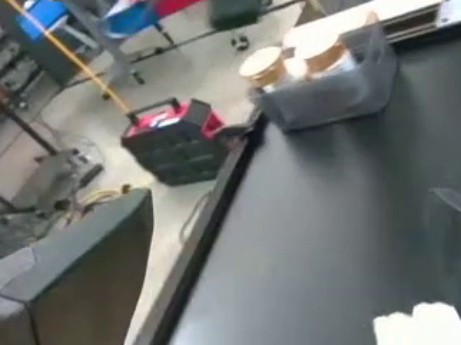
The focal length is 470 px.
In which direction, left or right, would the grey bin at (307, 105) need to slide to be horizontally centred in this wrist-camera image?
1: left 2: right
1: left
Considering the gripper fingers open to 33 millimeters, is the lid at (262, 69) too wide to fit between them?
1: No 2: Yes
2: Yes
